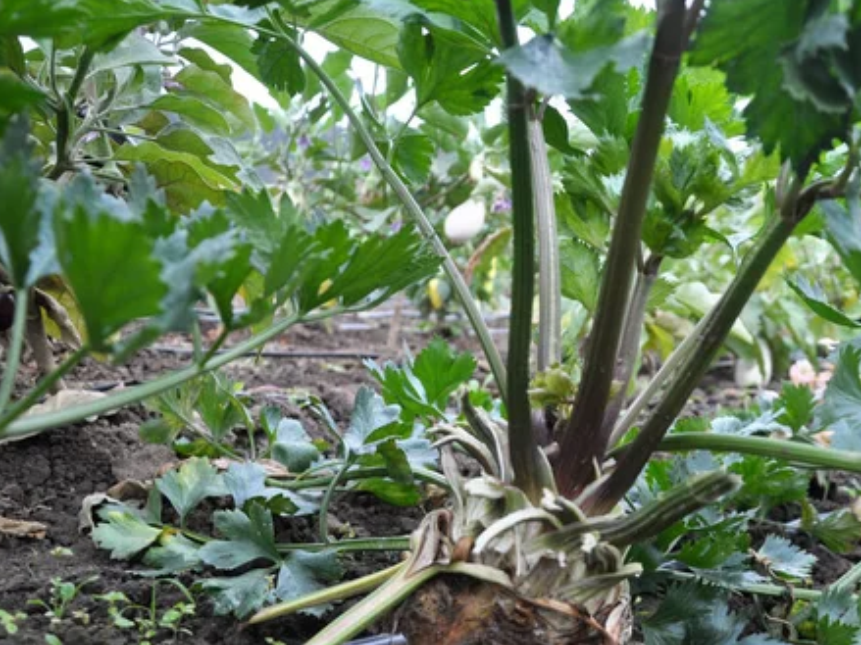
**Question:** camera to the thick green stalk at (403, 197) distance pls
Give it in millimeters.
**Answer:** 598 millimeters

